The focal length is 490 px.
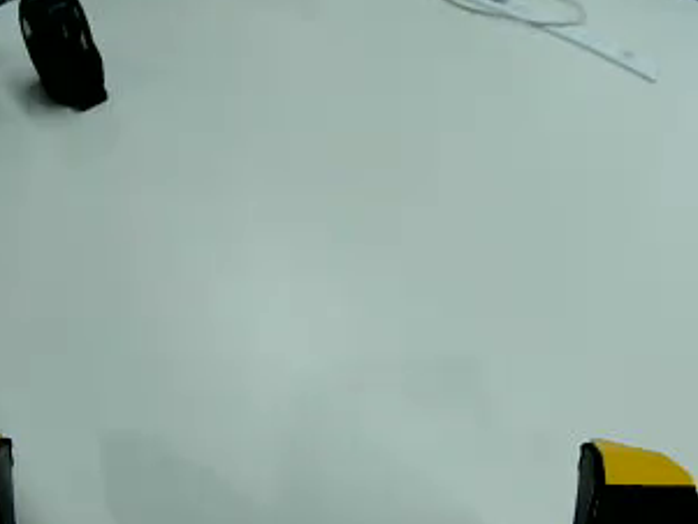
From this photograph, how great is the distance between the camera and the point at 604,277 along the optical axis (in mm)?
233

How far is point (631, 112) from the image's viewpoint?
1.109 feet

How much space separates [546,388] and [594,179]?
0.15 m

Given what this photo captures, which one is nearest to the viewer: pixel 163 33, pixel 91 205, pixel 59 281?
pixel 59 281

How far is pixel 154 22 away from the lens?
1.301 feet

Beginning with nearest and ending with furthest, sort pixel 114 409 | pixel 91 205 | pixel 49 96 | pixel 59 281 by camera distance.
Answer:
1. pixel 114 409
2. pixel 59 281
3. pixel 91 205
4. pixel 49 96

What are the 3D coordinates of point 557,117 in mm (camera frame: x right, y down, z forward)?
(154, -100, 324)

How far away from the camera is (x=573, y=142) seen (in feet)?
1.00

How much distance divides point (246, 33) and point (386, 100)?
15.2 cm

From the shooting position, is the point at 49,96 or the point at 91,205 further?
the point at 49,96

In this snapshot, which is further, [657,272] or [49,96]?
[49,96]

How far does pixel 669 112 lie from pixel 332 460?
38.5 centimetres

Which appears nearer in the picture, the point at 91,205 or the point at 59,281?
the point at 59,281

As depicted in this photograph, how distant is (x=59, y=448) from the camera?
0.530 feet

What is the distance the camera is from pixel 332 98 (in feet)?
1.05

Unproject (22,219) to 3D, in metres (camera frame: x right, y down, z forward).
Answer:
(-0.187, -0.020, 0.237)

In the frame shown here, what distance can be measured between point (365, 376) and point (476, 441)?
0.172 feet

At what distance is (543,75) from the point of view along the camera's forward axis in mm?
361

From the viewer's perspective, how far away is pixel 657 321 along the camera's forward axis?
215mm

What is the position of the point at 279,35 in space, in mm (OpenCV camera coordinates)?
(-56, -190, 379)

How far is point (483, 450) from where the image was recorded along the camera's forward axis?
0.18 metres

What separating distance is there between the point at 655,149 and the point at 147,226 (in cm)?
34.7

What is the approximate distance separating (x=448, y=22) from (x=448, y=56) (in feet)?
0.25
